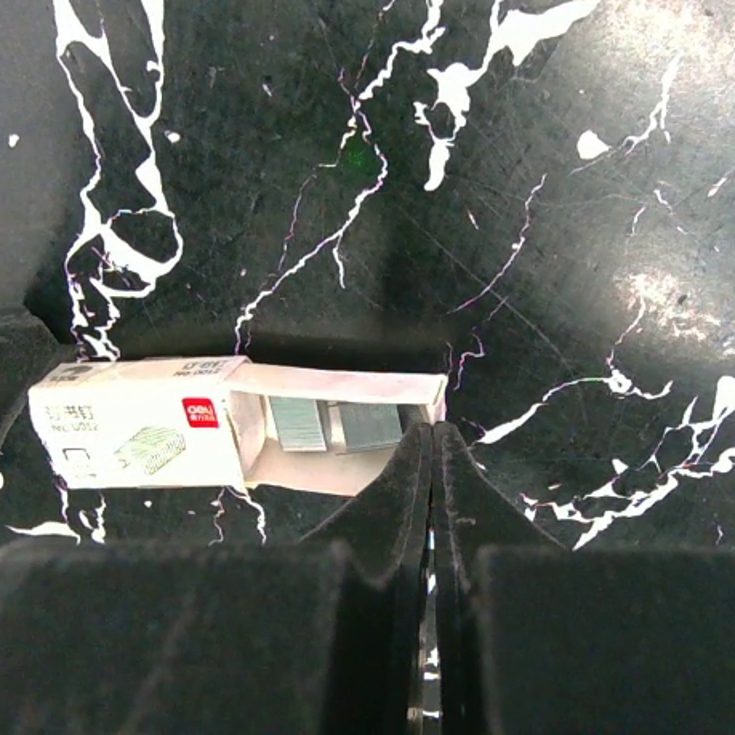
Measured from the fingertips, the box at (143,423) is 7.1 centimeters away.
